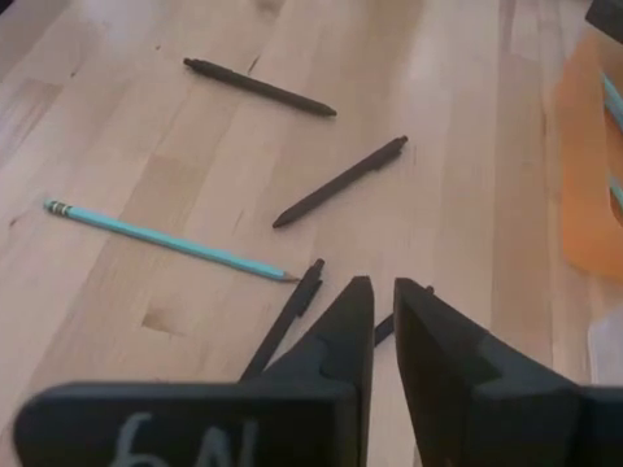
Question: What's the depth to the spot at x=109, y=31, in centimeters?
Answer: About 39.8 centimeters.

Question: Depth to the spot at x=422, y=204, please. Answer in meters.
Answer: Depth: 0.347 meters.

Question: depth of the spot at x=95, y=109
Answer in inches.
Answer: About 13.9 inches from the camera.

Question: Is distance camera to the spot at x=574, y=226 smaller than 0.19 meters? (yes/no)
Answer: No

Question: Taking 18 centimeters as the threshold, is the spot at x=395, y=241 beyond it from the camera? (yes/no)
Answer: Yes

